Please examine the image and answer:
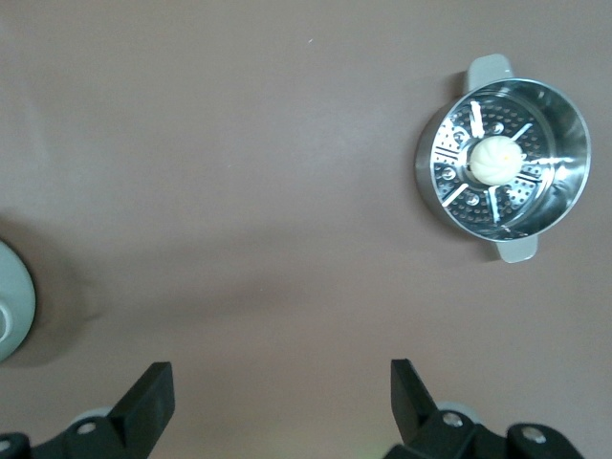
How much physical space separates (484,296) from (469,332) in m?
0.067

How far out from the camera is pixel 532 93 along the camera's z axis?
1.809 feet

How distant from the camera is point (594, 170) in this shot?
609mm

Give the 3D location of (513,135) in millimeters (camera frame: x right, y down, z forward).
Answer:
(333, -156, 598)

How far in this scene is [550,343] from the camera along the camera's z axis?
0.649 metres

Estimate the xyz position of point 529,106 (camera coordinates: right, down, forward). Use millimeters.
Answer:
(350, -197, 580)

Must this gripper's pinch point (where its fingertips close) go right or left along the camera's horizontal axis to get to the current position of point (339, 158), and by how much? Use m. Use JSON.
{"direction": "right", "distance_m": 0.062}

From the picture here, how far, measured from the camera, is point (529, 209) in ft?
2.001

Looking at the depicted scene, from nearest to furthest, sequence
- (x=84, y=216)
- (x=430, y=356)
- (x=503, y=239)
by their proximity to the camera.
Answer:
(x=503, y=239), (x=84, y=216), (x=430, y=356)

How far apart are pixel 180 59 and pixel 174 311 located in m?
0.408

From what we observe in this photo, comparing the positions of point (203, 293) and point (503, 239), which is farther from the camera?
point (203, 293)

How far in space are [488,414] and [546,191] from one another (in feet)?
1.338

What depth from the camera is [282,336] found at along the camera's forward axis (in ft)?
2.088

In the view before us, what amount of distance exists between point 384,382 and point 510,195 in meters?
0.387

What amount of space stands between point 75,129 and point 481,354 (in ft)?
2.556

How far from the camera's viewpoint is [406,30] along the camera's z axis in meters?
0.572

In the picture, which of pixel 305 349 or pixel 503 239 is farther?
pixel 305 349

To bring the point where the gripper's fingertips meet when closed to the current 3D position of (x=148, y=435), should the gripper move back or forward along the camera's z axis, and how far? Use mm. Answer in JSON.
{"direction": "back", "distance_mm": 36}

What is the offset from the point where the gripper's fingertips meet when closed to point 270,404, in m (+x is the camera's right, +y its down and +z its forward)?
(-0.057, 0.247, 0.490)

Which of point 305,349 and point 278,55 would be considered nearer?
point 278,55

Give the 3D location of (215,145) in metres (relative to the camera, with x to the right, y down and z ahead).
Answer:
(-0.148, -0.136, 0.591)

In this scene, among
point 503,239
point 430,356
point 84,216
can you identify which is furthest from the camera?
point 430,356

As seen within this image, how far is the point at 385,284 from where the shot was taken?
62.8 centimetres

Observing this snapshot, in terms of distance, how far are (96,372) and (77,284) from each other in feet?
0.523

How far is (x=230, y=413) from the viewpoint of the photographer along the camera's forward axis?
25.79 inches

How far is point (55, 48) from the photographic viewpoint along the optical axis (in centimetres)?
56.7

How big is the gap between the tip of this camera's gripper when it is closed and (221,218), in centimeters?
46.9
